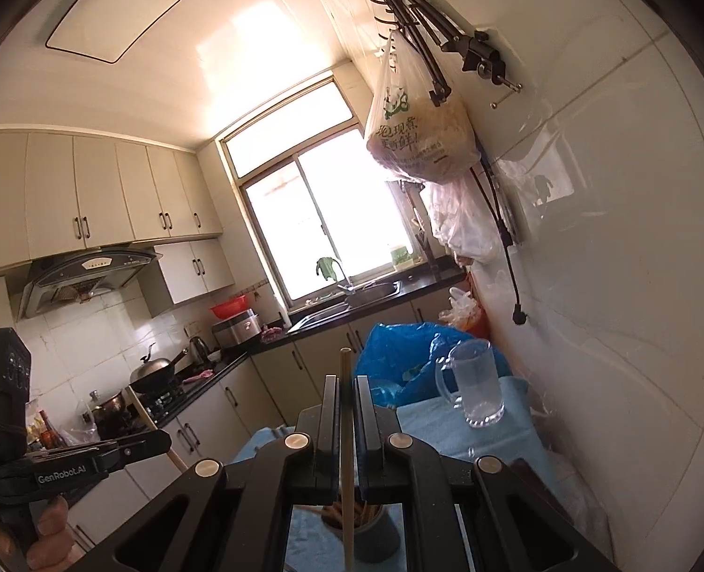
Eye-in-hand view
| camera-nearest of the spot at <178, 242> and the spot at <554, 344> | spot at <554, 344> |
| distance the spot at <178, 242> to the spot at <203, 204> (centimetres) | 48 |
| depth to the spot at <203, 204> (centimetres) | 211 |
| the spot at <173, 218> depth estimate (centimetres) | 172 |
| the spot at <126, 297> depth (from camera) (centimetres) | 151 |
